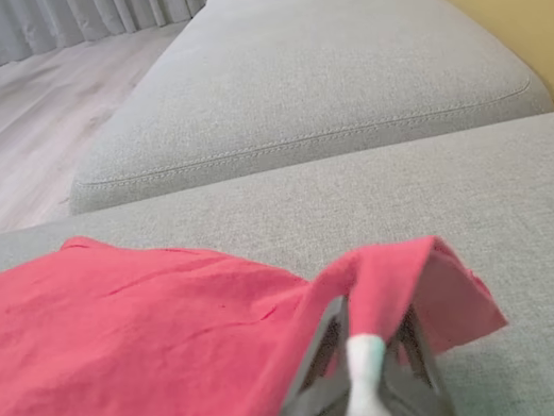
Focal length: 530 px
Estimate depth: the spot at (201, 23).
Approx. 111.0 cm.
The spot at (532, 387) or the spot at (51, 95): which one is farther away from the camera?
The spot at (51, 95).
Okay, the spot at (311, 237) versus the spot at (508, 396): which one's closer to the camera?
The spot at (508, 396).
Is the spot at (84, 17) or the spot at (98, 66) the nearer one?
The spot at (98, 66).
